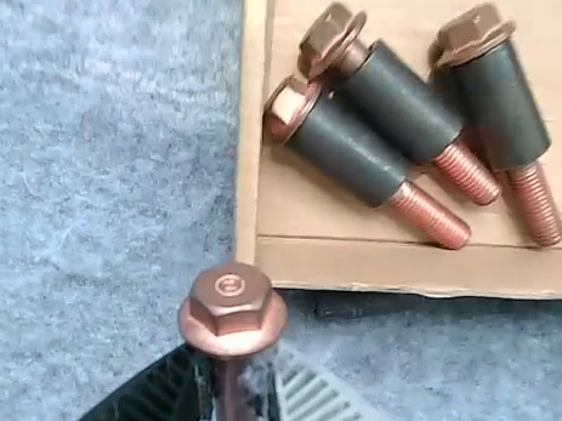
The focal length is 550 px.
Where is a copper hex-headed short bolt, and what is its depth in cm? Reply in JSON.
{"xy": [399, 106], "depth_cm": 14.8}
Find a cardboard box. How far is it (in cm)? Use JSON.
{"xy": [305, 231], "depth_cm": 17.7}
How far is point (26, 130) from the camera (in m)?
0.168
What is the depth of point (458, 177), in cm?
16.2
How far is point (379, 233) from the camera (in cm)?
17.7
